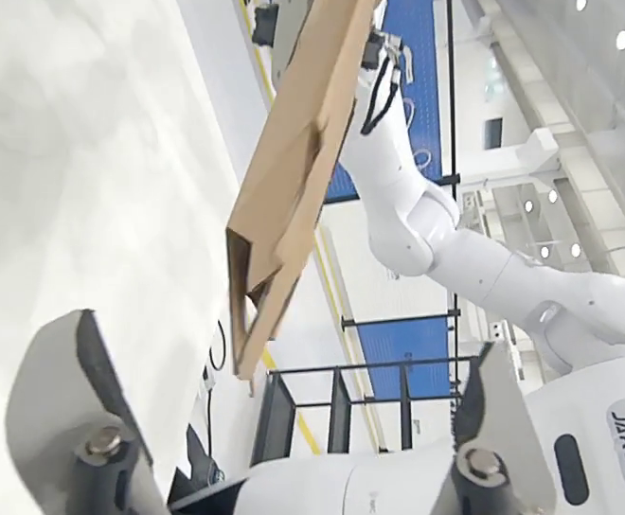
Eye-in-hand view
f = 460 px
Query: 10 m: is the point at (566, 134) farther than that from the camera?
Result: No.
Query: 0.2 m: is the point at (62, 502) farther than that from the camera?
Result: No.
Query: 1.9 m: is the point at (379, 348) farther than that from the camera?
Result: Yes.
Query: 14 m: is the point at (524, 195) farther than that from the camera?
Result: No.
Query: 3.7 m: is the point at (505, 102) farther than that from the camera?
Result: Yes.
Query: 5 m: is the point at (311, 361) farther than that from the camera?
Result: No.
